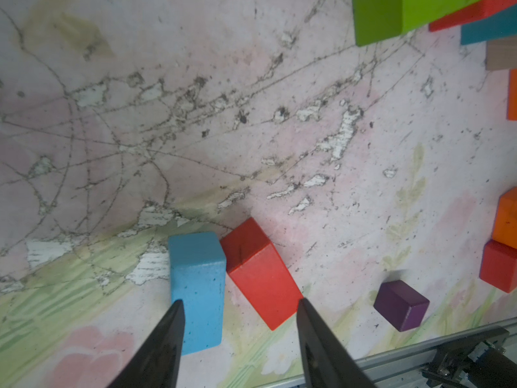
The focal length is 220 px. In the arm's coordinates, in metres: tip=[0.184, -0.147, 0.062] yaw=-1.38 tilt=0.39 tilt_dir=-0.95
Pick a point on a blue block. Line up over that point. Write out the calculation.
Blue block: pixel (197, 253)
Where the gripper would land: (226, 277)
Error right in the picture ≈ -0.013 m
Error up in the picture ≈ 0.012 m
Picture right, in the arm's axes = (cos(yaw), sin(yaw)) = (cos(-1.38), sin(-1.38)) = (0.190, -0.982)
Picture up, in the arm's axes = (-sin(yaw), cos(yaw)) = (0.982, 0.190)
Move = error right × picture right + error up × picture up = -0.013 × (0.190, -0.982) + 0.012 × (0.982, 0.190) = (0.009, 0.015) m
Goal = tip + move = (0.184, -0.147) + (0.009, 0.015) = (0.193, -0.132) m
Length of the move = √(0.009² + 0.015²) = 0.017 m
Lined up before the move (within 0.02 m)? 0.017 < 0.02, so yes
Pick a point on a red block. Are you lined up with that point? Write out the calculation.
Red block: pixel (257, 270)
Where the gripper would land: (226, 277)
Error right in the picture ≈ 0.017 m
Error up in the picture ≈ 0.001 m
Picture right, in the arm's axes = (cos(yaw), sin(yaw)) = (cos(-1.38), sin(-1.38)) = (0.190, -0.982)
Picture up, in the arm's axes = (-sin(yaw), cos(yaw)) = (0.982, 0.190)
Move = error right × picture right + error up × picture up = 0.017 × (0.190, -0.982) + 0.001 × (0.982, 0.190) = (0.004, -0.017) m
Goal = tip + move = (0.184, -0.147) + (0.004, -0.017) = (0.188, -0.164) m
Length of the move = √(0.004² + (-0.017)²) = 0.017 m
Lined up (within 0.02 m)? 0.017 < 0.02, so yes
